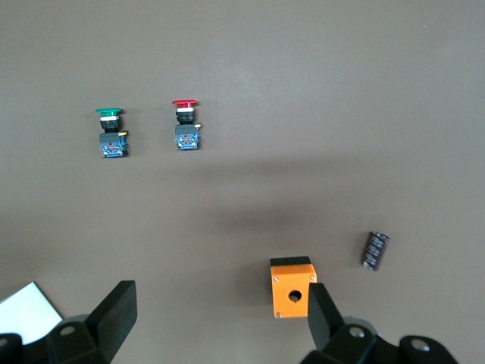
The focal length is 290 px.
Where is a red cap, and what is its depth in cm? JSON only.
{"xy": [180, 104], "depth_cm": 45.7}
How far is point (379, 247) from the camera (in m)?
0.50
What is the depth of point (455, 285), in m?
0.54
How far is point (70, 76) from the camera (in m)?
0.48
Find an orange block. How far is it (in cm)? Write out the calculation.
Pixel: (293, 273)
Opposite edges: (292, 257), (296, 316)
Apparent span = sqrt((296 - 292)^2 + (316 - 257)^2) = 59 px
Real span: about 9.7 cm
Depth = focal length * real span / apparent span = 290 * 9.7 / 59 = 47.7 cm
